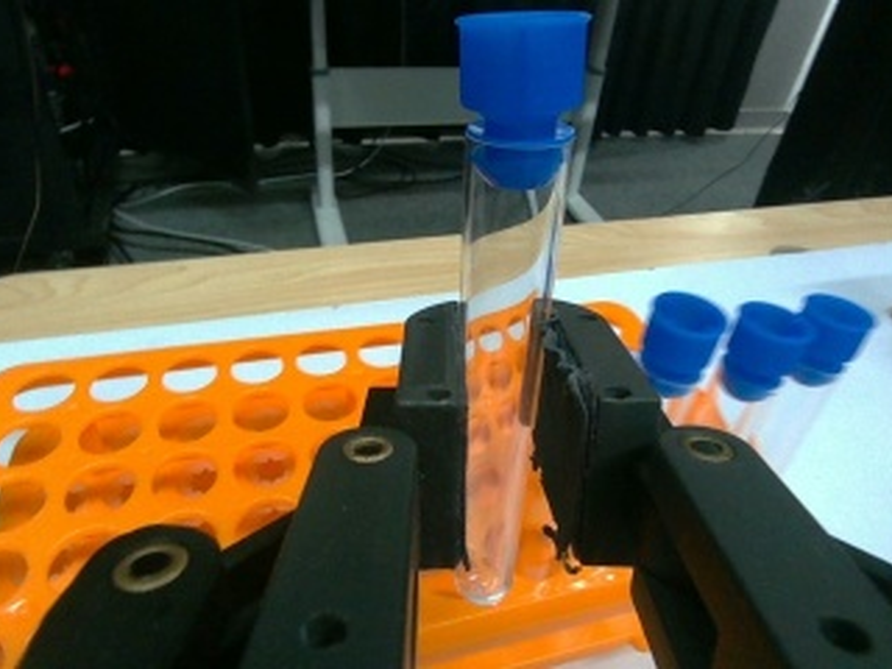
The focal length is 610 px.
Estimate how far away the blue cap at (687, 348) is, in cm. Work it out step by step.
True size ~ 1.4 cm
Edge pixels: (646, 330), (710, 359)
Size in the image = sqrt((710 - 646)**2 + (359 - 330)**2) = 70 px
Depth = focal length * true size / size in the image = 610 * 1.4 / 70 = 12.2 cm
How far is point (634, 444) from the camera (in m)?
0.077
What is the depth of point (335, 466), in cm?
6.8
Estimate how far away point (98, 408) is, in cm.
19.3
